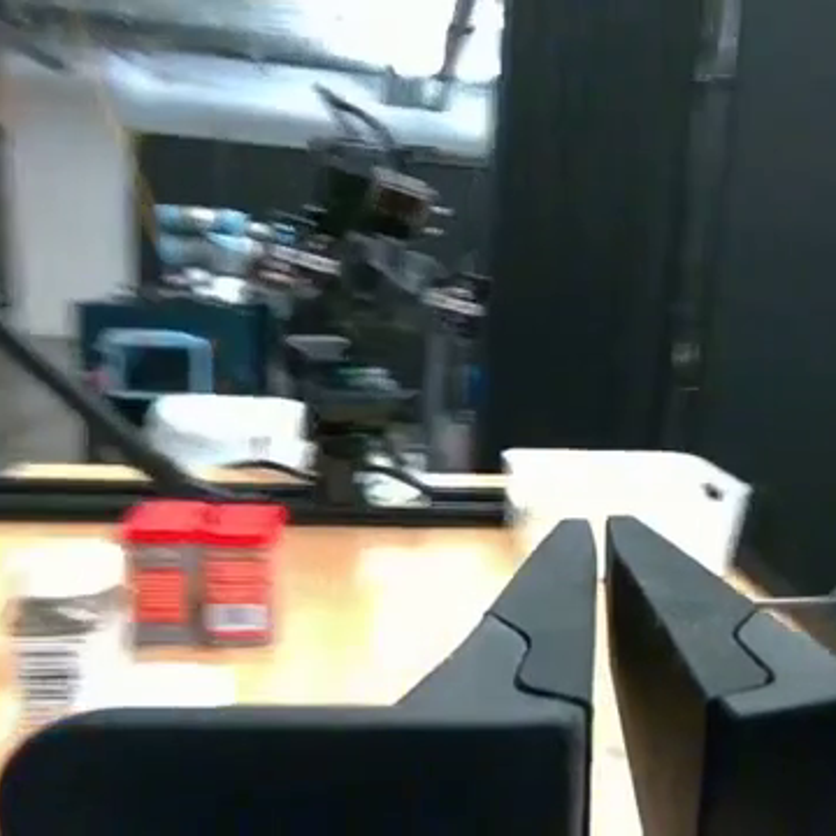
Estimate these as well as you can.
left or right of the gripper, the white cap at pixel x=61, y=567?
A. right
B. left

B. left

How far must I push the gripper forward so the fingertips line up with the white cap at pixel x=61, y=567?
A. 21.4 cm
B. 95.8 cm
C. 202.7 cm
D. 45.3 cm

A. 21.4 cm

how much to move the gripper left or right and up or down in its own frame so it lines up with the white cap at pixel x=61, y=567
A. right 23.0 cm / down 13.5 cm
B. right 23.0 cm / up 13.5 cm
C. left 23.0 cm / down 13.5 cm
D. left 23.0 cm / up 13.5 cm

C. left 23.0 cm / down 13.5 cm

